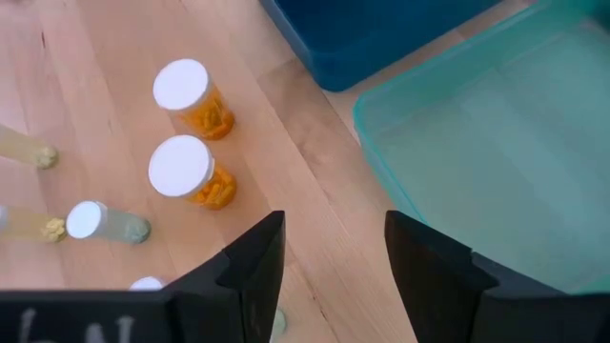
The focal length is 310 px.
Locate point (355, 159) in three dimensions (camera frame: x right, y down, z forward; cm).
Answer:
(4.3, -1.1, 25.7)

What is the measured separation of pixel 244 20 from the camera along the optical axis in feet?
1.051

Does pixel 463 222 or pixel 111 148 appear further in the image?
pixel 111 148

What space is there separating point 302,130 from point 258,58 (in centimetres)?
9.2

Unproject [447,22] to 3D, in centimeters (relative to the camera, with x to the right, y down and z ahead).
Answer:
(12.3, -12.9, 26.2)

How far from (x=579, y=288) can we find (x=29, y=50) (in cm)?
56.6

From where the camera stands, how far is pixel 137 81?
1.032 ft

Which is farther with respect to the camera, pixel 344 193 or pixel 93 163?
pixel 93 163

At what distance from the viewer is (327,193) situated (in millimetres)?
252

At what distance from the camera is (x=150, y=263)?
0.833ft

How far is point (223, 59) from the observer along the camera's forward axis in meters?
0.308

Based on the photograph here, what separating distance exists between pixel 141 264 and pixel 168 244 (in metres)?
0.027

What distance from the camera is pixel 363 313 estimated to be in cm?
22.1

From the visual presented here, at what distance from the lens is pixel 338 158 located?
0.852 ft

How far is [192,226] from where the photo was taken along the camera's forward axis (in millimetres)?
259

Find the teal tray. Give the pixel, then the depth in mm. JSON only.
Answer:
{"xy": [496, 163], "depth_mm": 241}

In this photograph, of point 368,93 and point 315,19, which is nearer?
point 368,93

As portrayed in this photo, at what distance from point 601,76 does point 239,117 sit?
0.307 meters
